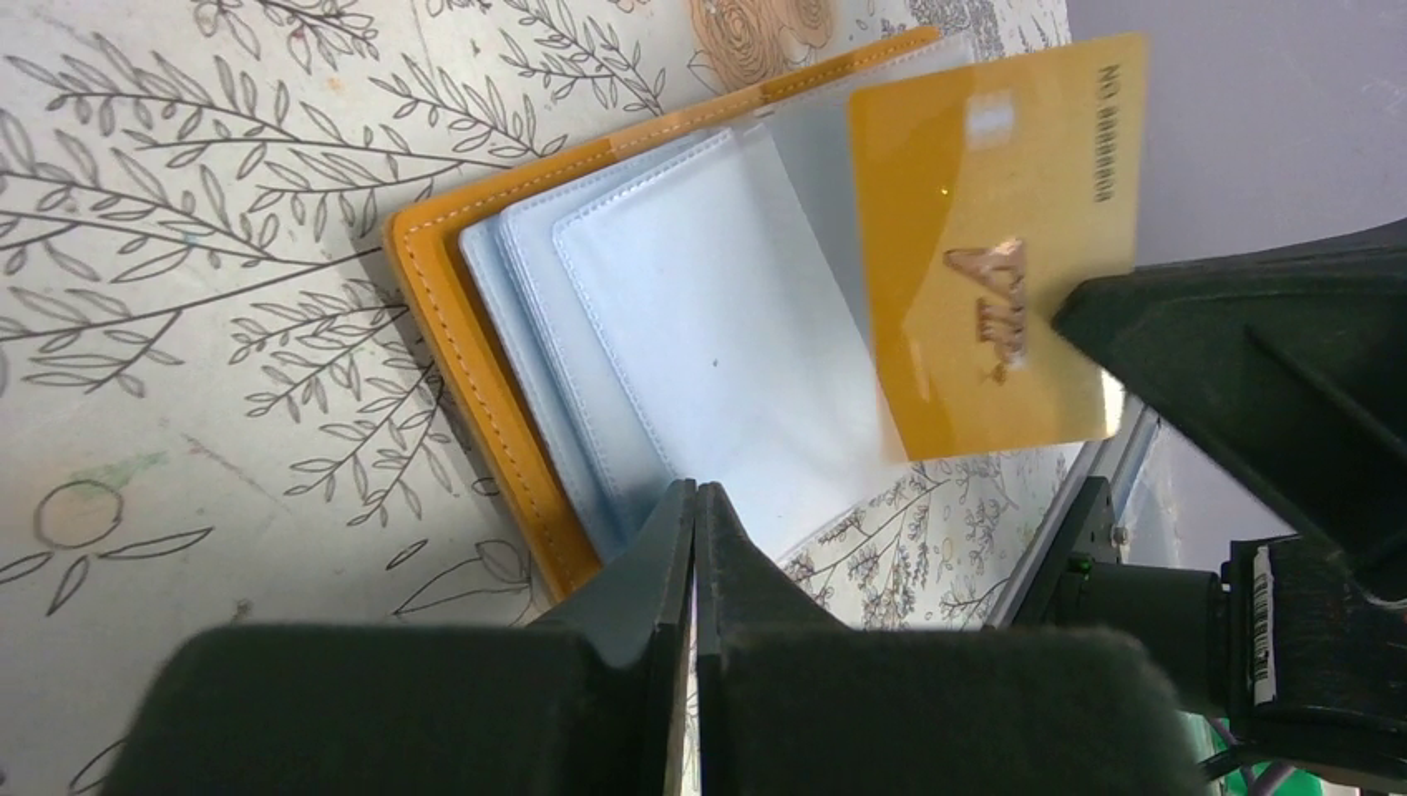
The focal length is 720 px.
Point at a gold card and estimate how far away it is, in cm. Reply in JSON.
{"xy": [994, 145], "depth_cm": 13.7}
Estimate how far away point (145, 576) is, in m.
0.09
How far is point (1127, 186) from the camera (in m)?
0.14
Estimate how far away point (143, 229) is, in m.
0.09
